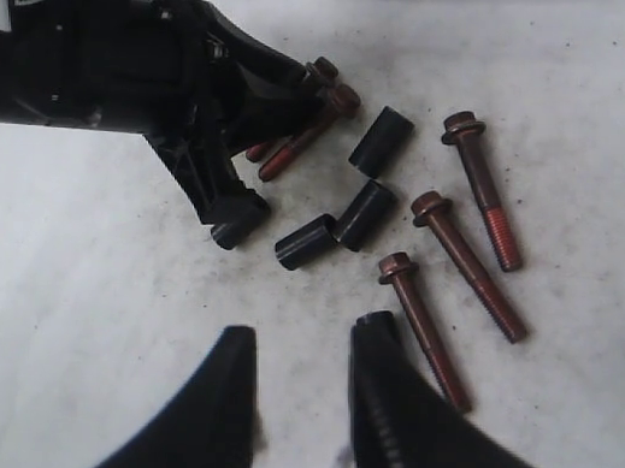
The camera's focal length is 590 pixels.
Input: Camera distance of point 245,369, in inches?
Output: 3.9
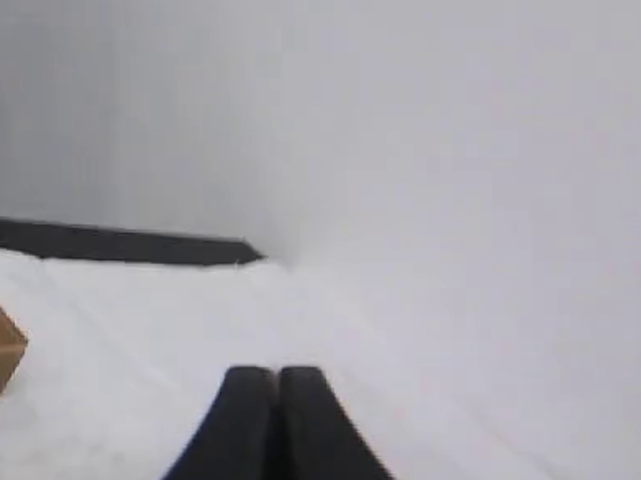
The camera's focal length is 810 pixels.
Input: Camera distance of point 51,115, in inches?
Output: 49.3
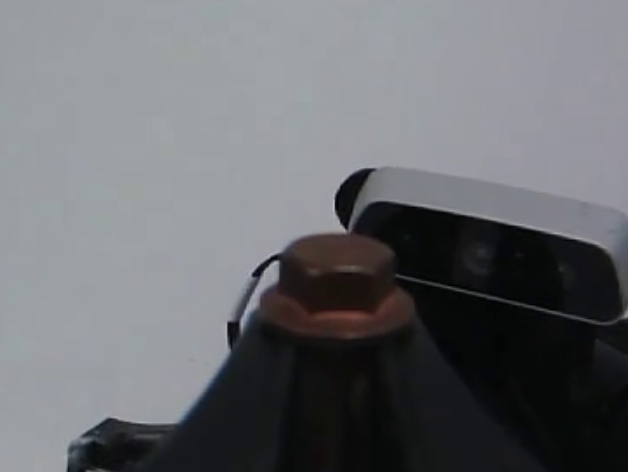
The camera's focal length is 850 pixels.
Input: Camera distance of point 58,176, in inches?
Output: 25.0
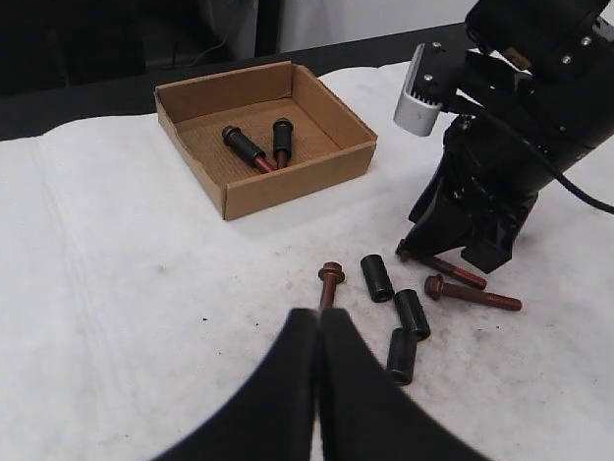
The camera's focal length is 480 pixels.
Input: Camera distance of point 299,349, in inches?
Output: 3.7
